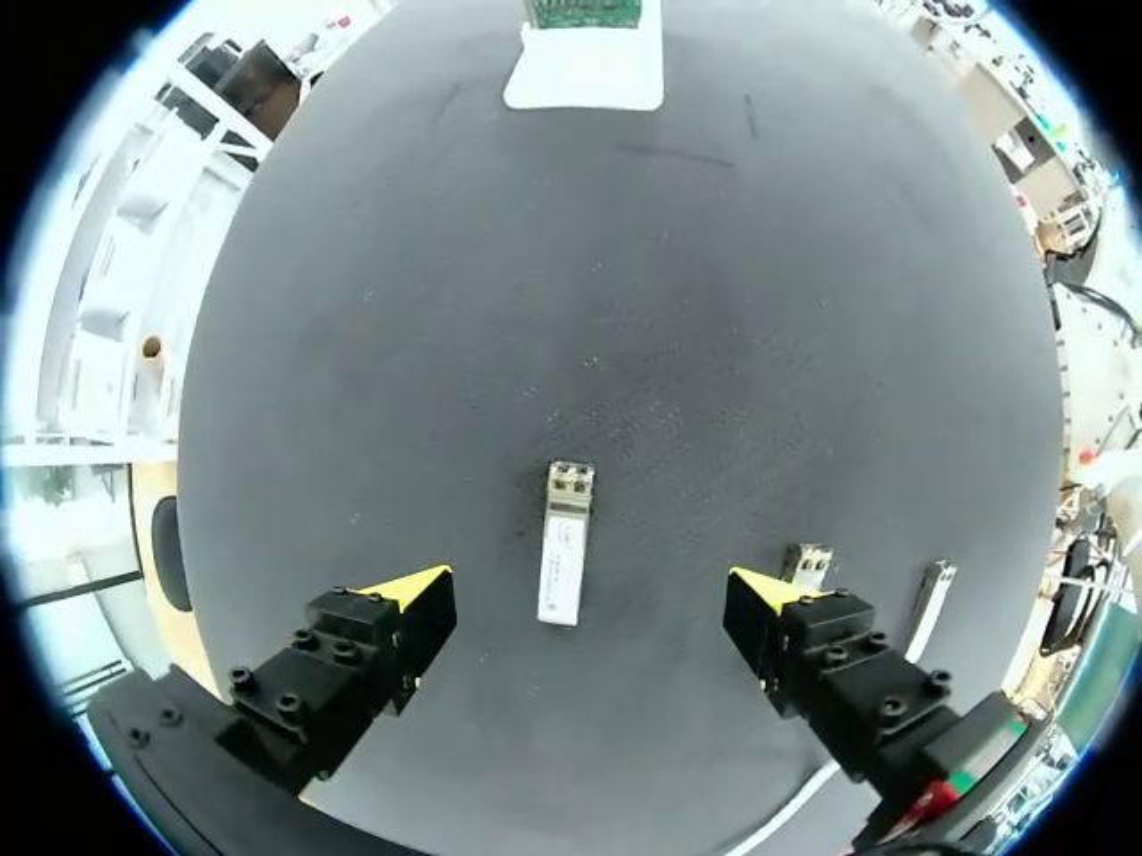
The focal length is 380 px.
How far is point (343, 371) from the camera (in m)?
0.134
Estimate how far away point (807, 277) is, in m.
0.126
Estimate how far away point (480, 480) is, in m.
0.130
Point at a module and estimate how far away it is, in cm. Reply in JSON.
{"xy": [562, 567], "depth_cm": 12.2}
